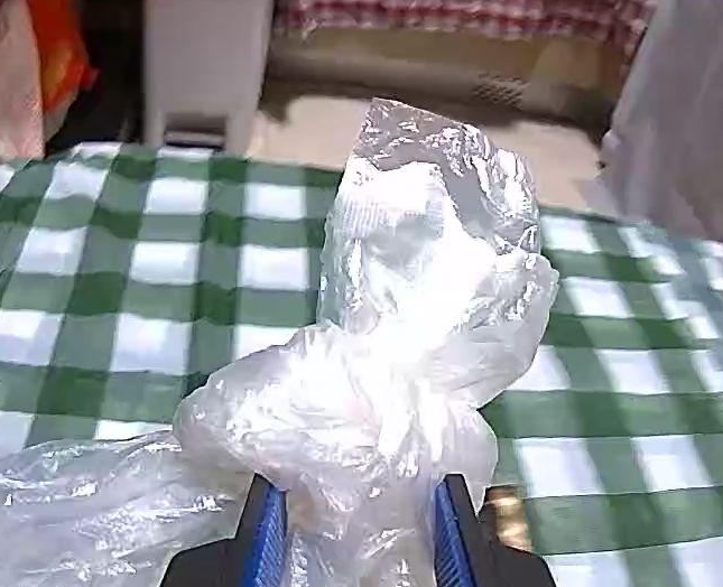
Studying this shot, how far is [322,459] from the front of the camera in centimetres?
11.4

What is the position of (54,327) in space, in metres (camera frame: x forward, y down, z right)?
(0.287, 0.014, -0.137)

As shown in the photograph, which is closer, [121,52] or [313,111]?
[121,52]

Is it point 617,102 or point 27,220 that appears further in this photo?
point 617,102

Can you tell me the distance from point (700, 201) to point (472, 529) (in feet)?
3.049

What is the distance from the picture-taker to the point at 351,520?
114 mm

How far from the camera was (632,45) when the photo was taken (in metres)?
1.074

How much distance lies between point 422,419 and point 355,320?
0.085 ft

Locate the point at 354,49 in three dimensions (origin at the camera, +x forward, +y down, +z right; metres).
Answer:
(1.169, -0.431, -0.012)

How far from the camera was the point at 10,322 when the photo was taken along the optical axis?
28.4 centimetres

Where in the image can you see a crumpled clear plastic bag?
[362,365]

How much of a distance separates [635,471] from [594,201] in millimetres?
897

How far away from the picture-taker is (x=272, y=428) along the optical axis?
0.116m

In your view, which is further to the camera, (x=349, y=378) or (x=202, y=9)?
(x=202, y=9)

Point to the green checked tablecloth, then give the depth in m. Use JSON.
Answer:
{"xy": [93, 287], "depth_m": 0.309}

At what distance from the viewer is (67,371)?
10.65 inches

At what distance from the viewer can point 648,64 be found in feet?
3.408

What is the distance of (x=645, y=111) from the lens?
1050mm
